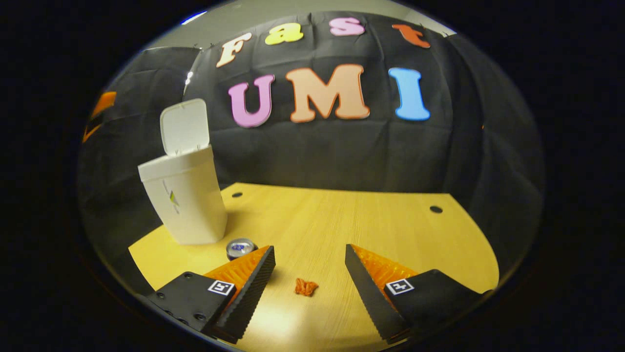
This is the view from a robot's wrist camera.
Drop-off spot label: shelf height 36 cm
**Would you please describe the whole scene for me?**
A wooden table stands in front of a dark fabric backdrop decorated with colourful letters that spell "Fast UMI". On the table are a white bin with an open lid, a small round item and a small crumpled orange item. Two black and orange gripper fingers reach in from the bottom of the view.

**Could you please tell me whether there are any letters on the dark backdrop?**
Yes, there are colourful letters on the dark backdrop.

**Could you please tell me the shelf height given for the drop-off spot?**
The shelf height given for the drop-off spot is 36 cm.

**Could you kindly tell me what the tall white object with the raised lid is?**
It is a white bin with its lid open.

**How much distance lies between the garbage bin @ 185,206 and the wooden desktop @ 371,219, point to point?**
54.0 centimetres

